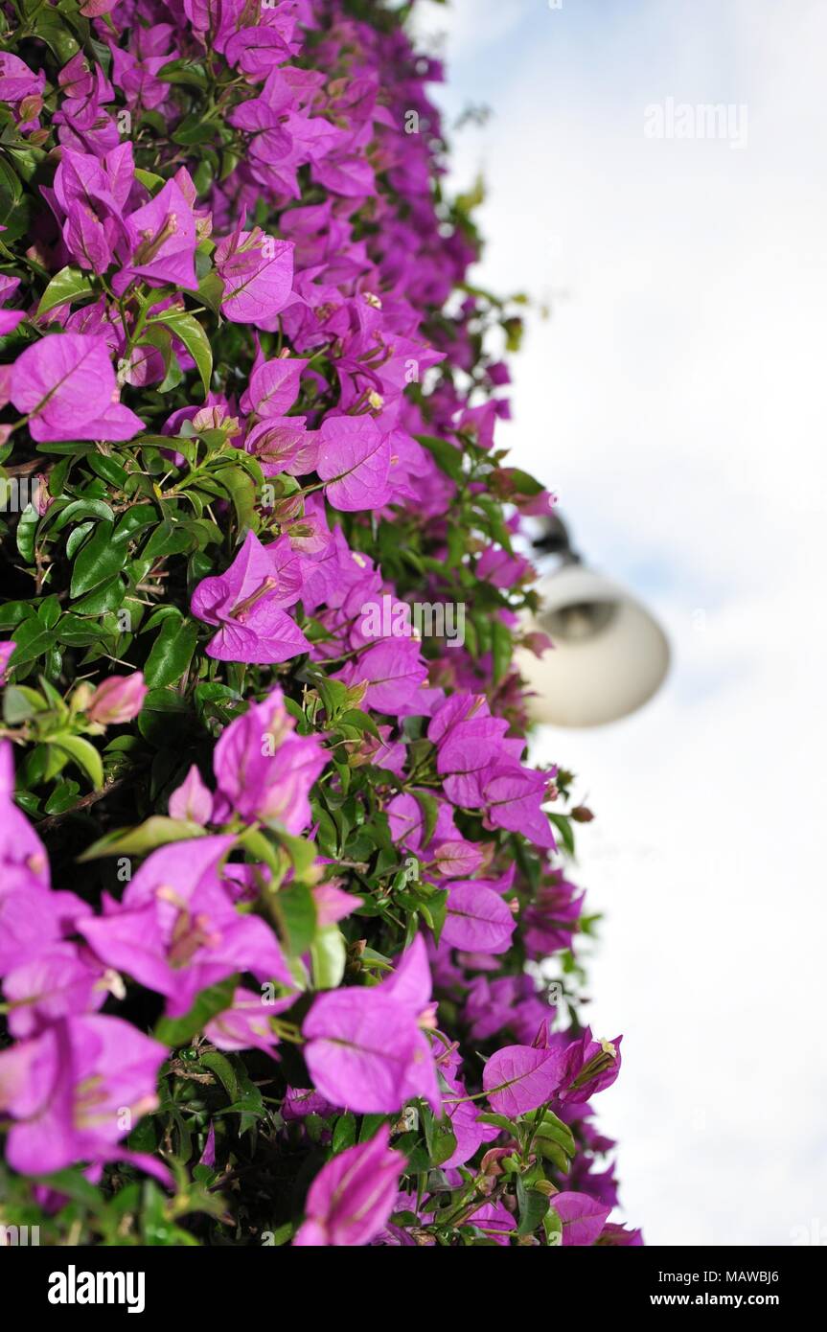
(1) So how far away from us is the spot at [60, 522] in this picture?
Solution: 0.548 metres
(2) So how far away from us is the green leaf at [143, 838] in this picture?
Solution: 0.398 metres
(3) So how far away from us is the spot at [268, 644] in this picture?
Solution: 0.562 metres
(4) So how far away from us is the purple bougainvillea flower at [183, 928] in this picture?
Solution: 0.377 metres
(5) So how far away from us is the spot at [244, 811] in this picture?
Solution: 0.416 metres
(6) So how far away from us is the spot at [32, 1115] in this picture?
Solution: 0.346 metres
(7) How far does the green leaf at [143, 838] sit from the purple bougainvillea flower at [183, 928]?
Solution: 0.035 metres
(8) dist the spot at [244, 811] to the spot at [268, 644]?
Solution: 0.157 metres
